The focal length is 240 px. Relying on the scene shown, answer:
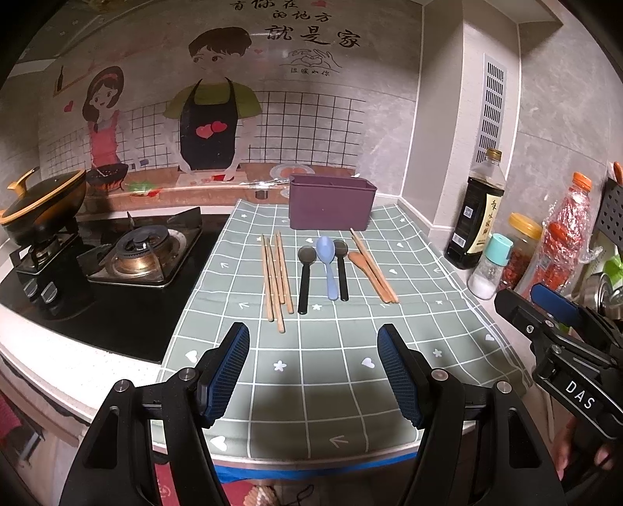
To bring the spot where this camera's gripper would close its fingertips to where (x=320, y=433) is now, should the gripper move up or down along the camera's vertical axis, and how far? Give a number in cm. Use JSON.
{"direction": "down", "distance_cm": 12.0}

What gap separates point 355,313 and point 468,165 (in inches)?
16.13

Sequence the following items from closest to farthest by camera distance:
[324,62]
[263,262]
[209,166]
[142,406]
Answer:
[142,406]
[263,262]
[324,62]
[209,166]

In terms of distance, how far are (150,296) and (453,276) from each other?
1.715 feet

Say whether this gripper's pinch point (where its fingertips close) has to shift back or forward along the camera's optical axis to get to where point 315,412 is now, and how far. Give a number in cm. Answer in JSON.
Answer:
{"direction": "forward", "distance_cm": 6.7}

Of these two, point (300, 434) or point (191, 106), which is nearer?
point (300, 434)

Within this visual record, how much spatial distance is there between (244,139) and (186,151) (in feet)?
0.550

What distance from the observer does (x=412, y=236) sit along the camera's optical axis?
52.3 cm

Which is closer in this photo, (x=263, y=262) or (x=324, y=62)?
(x=263, y=262)

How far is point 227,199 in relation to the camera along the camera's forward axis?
1.995 ft

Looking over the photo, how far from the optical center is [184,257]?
0.386m

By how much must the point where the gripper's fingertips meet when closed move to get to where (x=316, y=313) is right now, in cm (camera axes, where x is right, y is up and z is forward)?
(0.5, -3.3, 18.7)

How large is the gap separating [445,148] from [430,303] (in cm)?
33.3

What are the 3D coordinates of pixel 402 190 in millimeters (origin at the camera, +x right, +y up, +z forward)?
(263, 212, 643)

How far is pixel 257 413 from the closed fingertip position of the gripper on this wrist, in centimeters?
13.3

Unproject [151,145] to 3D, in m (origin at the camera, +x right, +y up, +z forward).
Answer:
(-0.453, 0.330, 0.501)

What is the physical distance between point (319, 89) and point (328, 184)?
0.251 meters

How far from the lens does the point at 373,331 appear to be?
29.6 cm

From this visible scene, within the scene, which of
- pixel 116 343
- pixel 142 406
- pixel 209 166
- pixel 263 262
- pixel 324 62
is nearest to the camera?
pixel 142 406

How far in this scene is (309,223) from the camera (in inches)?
20.47

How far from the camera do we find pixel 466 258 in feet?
1.421

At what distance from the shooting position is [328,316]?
12.32 inches

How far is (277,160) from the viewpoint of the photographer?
0.578 m

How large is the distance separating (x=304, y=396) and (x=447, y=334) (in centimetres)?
21.8

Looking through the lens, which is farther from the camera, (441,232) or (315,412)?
(441,232)

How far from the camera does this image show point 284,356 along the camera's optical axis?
25.5cm

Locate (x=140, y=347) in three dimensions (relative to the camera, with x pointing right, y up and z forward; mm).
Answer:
(-210, -103, 224)
